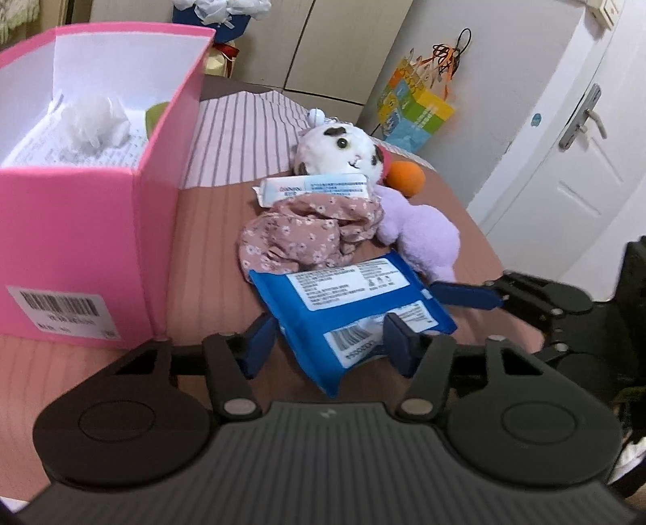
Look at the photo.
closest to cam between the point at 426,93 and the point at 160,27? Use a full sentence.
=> Out of the point at 426,93 and the point at 160,27, closest to the camera is the point at 160,27.
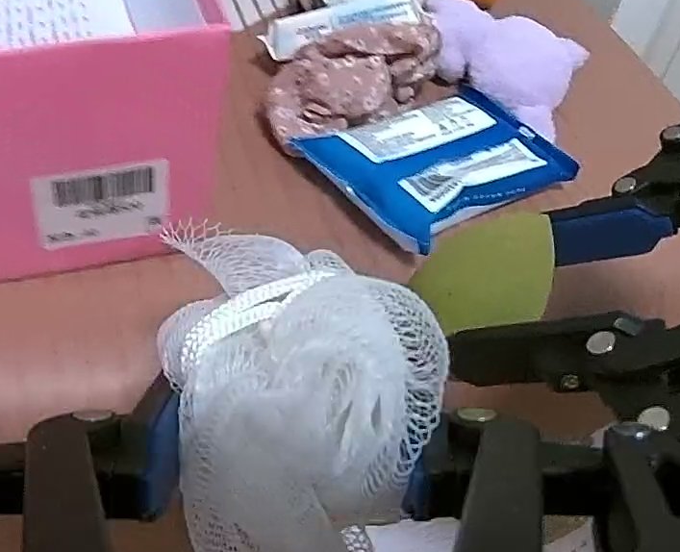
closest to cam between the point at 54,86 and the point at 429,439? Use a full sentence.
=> Out of the point at 54,86 and the point at 429,439, closest to the camera is the point at 429,439.
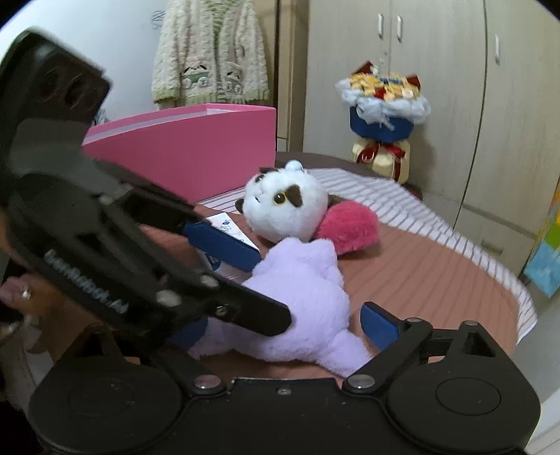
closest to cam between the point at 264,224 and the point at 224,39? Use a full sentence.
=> Out of the point at 264,224 and the point at 224,39, closest to the camera is the point at 264,224.
